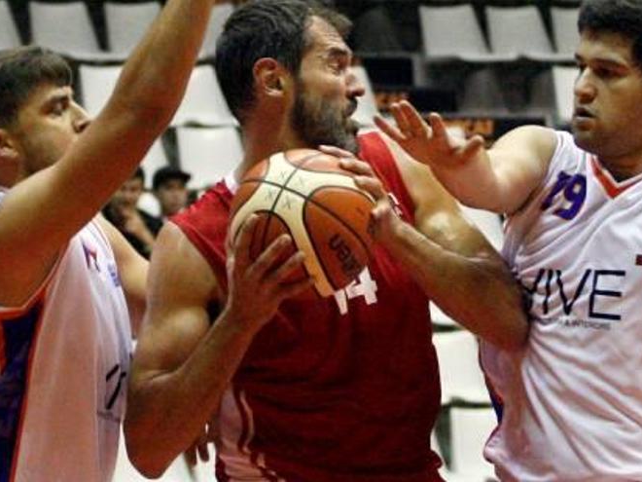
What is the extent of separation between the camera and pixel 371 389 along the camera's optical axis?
29.9 feet

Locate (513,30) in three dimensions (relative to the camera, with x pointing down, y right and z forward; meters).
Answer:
(-1.42, 1.30, 25.20)

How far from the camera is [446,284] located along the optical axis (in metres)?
8.99

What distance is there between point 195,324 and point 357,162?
78 cm

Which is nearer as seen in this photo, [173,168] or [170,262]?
[170,262]

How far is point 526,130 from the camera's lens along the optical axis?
9.58m

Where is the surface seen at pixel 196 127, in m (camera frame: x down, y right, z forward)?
(-0.65, -0.72, 21.42)

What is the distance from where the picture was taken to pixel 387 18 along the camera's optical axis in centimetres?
2525

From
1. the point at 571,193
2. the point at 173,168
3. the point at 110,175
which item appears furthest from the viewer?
the point at 173,168

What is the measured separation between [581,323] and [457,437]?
7.39 m

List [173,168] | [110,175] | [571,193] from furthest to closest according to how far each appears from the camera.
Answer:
[173,168], [571,193], [110,175]

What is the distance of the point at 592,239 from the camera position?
9.17 m

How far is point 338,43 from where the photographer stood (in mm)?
9211

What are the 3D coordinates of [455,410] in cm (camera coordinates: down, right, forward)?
(75, 60, 1651)

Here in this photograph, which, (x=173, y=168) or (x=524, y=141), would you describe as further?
(x=173, y=168)

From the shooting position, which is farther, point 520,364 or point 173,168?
point 173,168

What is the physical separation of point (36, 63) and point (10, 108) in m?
0.17

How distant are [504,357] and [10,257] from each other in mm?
1711

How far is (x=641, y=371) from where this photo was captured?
8982 mm

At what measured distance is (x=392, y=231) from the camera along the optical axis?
863 cm

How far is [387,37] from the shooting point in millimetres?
25171

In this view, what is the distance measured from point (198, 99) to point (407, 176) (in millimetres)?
12876

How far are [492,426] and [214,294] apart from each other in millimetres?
7575
